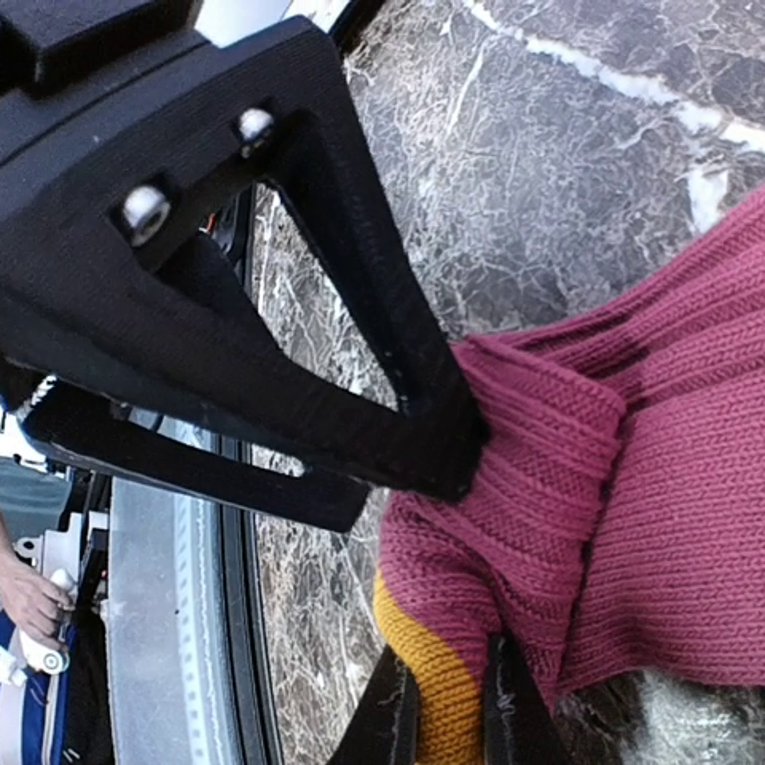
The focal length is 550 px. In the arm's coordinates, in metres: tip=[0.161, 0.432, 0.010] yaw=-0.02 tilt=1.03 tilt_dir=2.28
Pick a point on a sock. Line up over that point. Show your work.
Sock: pixel (724, 493)
Spot straight below the gripper: (453, 660)
Error right in the image ≈ 0.049 m
Error up in the image ≈ 0.029 m
Image right, in the arm's axes = (cos(yaw), sin(yaw)) = (cos(-0.02), sin(-0.02)) = (1.000, -0.020)
Image up, in the arm's axes = (-sin(yaw), cos(yaw)) = (0.020, 1.000)
Move = error right · image right + error up · image up = 0.049 · (1.000, -0.020) + 0.029 · (0.020, 1.000) = (0.050, 0.028) m
Goal = tip + move = (0.161, 0.432) + (0.050, 0.028) = (0.211, 0.460) m
Distance to move = √(0.050² + 0.028²) = 0.057 m
Lined up to begin with (within 0.02 m)? 0.057 ≥ 0.02, so no
